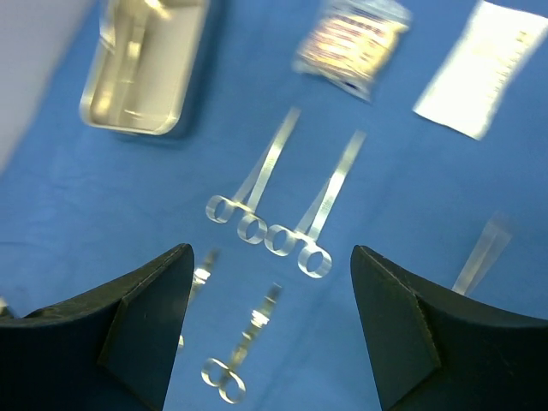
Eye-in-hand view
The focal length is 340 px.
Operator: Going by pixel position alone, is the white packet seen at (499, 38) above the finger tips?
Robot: Yes.
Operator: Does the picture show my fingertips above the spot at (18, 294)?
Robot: Yes.
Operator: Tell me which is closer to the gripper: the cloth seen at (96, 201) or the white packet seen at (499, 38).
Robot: The white packet.
